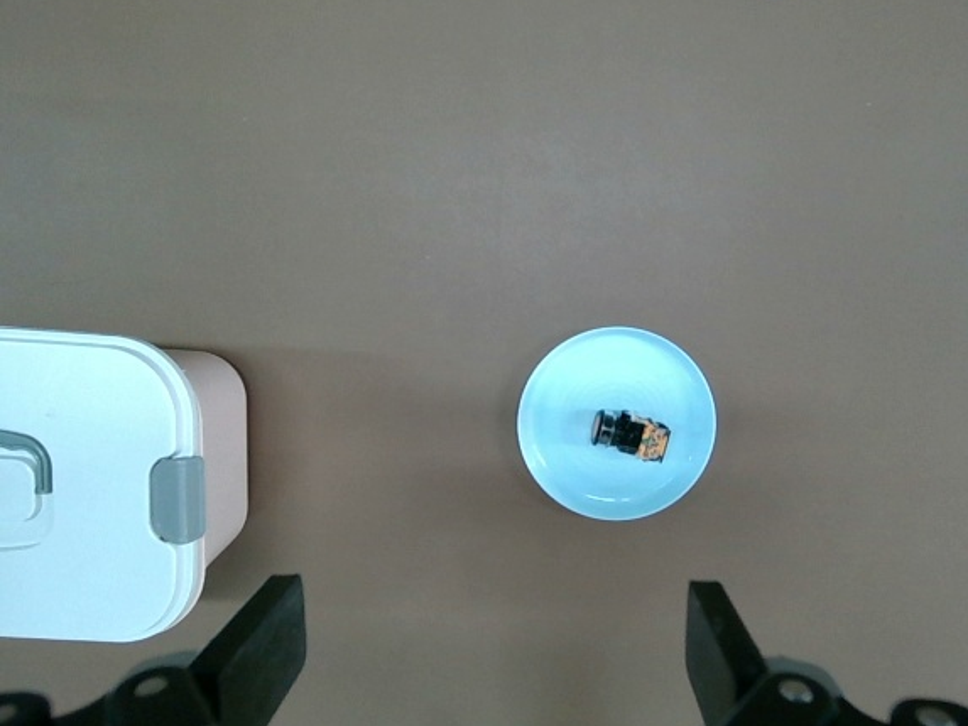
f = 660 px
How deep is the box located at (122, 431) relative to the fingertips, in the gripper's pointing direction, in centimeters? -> 31.4 cm
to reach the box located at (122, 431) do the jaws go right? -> no
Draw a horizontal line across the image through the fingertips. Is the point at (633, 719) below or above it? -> below
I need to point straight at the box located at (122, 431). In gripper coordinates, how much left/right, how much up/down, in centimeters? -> left: 29.7 cm, then down: 3.0 cm
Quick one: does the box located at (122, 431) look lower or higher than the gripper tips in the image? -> higher
